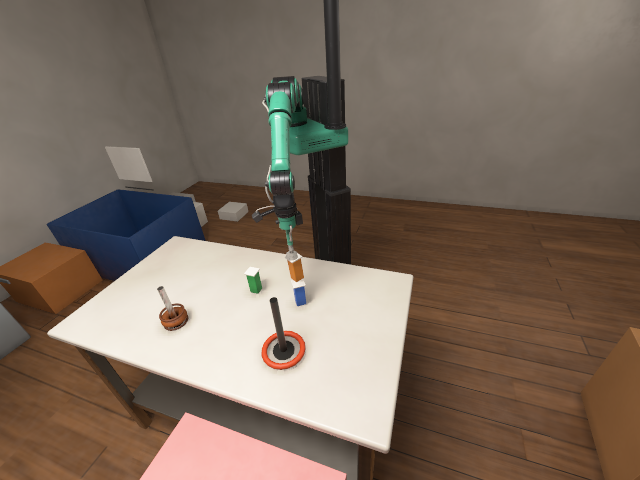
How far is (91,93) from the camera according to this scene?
2715mm

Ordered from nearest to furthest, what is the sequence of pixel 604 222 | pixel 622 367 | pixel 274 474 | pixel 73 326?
1. pixel 274 474
2. pixel 73 326
3. pixel 622 367
4. pixel 604 222

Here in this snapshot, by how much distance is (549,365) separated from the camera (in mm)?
1604

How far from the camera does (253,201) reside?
3.502 m

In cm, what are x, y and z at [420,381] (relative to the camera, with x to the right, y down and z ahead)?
(52.5, 73.9, 157.5)

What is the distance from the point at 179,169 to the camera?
379.4 centimetres

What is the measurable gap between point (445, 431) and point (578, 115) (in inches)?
103.38

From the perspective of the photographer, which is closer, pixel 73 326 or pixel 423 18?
pixel 73 326

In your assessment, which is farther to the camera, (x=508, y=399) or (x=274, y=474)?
(x=508, y=399)

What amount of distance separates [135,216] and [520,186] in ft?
12.105

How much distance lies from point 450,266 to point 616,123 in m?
1.741

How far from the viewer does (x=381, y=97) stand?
2.828 m

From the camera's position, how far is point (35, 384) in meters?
1.702

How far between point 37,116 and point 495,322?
143.83 inches

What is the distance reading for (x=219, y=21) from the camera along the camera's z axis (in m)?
2.935

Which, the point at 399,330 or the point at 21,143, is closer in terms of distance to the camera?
the point at 399,330

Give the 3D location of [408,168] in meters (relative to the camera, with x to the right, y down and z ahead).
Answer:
(0.912, -0.737, 3.106)

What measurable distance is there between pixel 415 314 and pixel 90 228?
2742 mm

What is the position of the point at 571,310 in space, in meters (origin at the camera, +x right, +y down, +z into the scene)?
(1.584, 0.444, 1.898)

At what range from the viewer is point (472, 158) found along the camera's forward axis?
285.6 cm

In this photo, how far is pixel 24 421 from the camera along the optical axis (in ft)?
5.023

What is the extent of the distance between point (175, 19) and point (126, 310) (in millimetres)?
3251

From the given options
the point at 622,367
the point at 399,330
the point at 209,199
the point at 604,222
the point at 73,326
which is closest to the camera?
the point at 399,330
